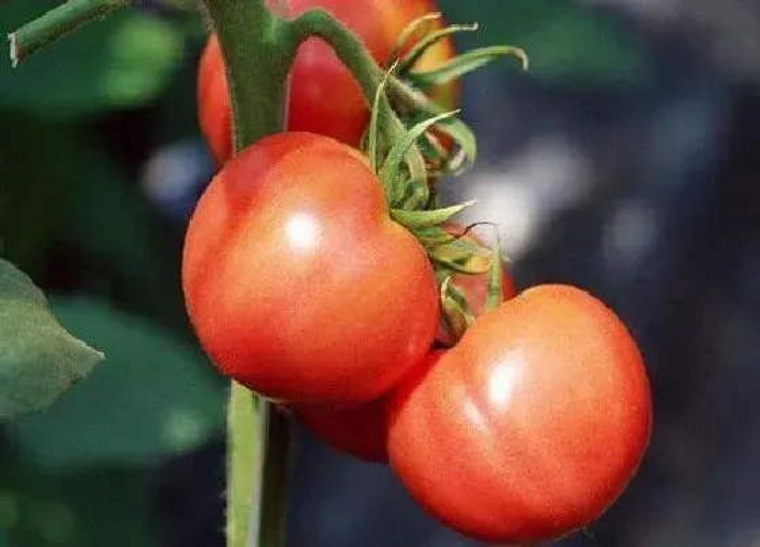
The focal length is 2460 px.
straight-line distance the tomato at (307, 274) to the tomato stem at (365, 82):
6 cm
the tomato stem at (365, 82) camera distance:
62 cm
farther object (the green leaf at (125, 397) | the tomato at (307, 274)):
the green leaf
